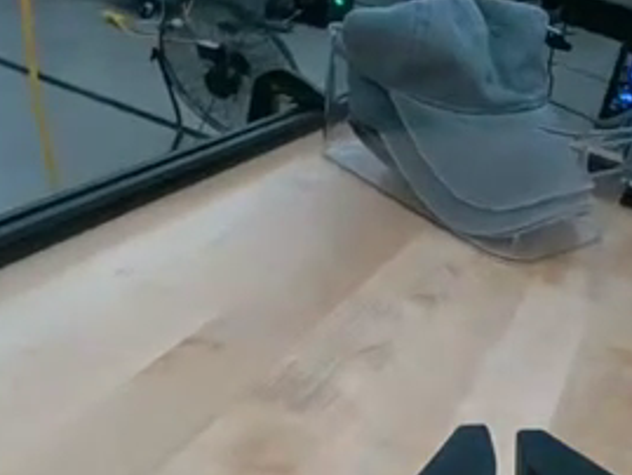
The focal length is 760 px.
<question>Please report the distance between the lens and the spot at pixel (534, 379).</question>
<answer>about 424 mm</answer>
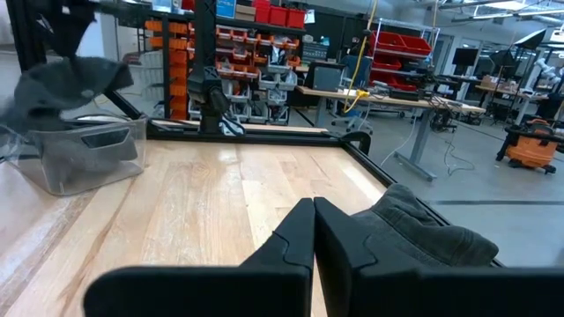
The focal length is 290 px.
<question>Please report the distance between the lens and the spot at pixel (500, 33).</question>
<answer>about 4873 mm</answer>
